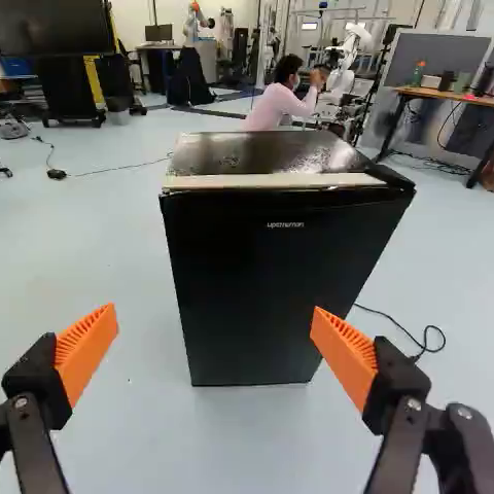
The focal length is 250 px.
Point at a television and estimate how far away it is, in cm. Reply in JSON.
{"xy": [47, 26], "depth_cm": 281.2}
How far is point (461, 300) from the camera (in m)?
1.272
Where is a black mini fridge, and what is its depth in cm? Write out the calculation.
Position in the image: (274, 289)
Edges: (170, 260), (380, 256)
Span in pixels = sqrt((380 - 170)**2 + (260 - 256)**2) = 210 px
True span ~ 45.7 cm
Depth = focal length * true span / span in pixels = 250 * 45.7 / 210 = 54.4 cm
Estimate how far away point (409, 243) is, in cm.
164.1
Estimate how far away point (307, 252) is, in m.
0.518
